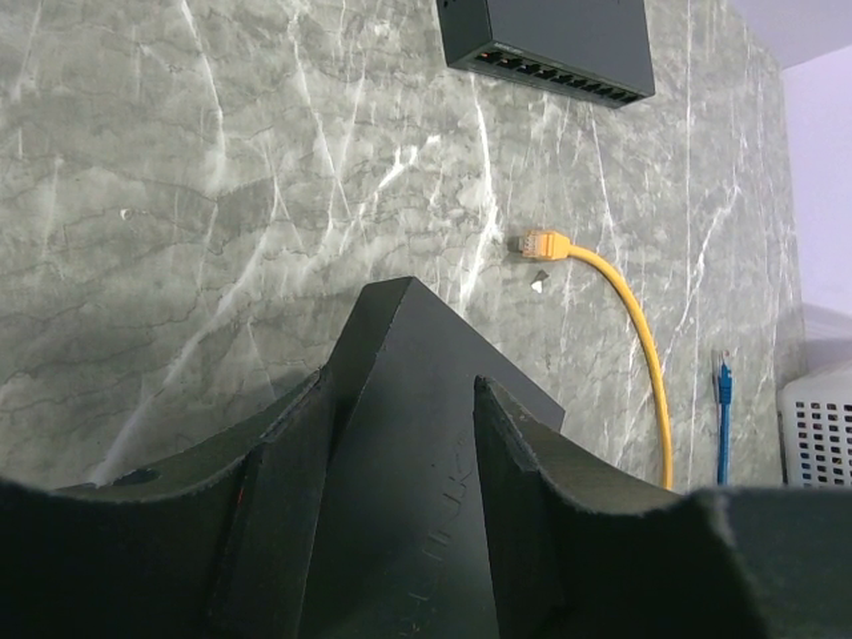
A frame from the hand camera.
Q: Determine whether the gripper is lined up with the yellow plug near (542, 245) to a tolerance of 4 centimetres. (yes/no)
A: no
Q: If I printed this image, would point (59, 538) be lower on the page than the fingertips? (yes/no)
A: yes
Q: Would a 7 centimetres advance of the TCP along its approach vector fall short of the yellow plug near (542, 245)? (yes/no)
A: yes
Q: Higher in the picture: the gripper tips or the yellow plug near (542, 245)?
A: the yellow plug near (542, 245)
